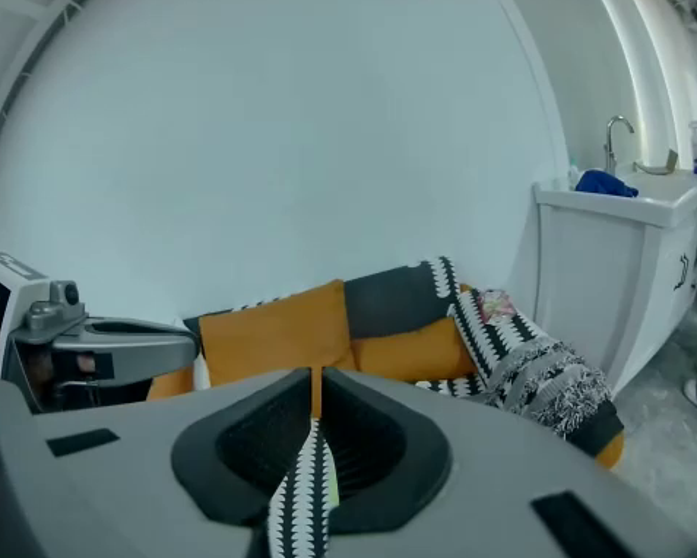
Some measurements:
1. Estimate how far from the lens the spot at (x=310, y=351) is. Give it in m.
Approximately 0.576 m.
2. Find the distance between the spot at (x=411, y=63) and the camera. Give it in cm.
It's about 51.1 cm away.
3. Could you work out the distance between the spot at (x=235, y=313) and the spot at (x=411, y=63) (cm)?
Approximately 98.7 cm.
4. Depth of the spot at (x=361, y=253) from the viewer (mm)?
Roughly 728 mm from the viewpoint.
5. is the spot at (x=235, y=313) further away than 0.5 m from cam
yes
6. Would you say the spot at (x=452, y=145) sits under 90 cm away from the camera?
yes
